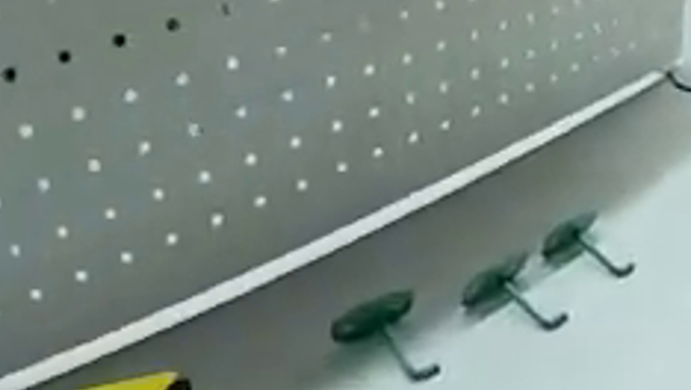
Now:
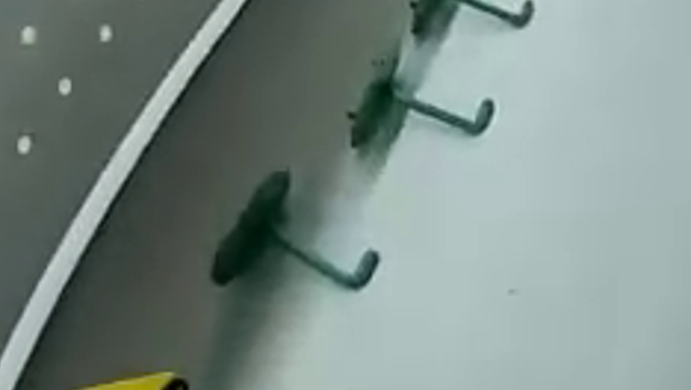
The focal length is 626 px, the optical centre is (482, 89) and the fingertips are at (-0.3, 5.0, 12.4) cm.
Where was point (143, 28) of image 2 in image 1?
[331, 193]
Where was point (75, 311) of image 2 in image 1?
[192, 330]
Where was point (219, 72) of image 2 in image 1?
[372, 247]
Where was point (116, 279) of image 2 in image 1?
[240, 322]
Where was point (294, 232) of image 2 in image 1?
[397, 335]
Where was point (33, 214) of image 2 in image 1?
[206, 258]
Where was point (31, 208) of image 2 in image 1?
[200, 258]
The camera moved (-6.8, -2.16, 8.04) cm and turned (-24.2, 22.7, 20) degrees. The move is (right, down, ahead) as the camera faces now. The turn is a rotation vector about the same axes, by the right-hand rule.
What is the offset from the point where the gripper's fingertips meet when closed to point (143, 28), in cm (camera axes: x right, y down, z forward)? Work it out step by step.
Match in image 1: (331, 193)
Lens distortion: too large to triangulate
Depth by eye ≈ 21.9 cm
Right of the camera ≈ -13.3 cm
Down from the camera ≈ -2.4 cm
Offset = (right, down, depth) - fingertips = (-13.3, -2.4, 21.9) - (-0.3, 5.0, 12.4) = (-13.0, -7.4, 9.5) cm
Between the fingers? no
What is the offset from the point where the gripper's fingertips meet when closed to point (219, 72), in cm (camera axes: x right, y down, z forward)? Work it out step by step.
Match in image 1: (372, 247)
Lens distortion: too large to triangulate
Depth by eye ≈ 25.1 cm
Right of the camera ≈ -11.2 cm
Down from the camera ≈ -0.7 cm
Offset = (right, down, depth) - fingertips = (-11.2, -0.7, 25.1) - (-0.3, 5.0, 12.4) = (-10.9, -5.7, 12.7) cm
Between the fingers? no
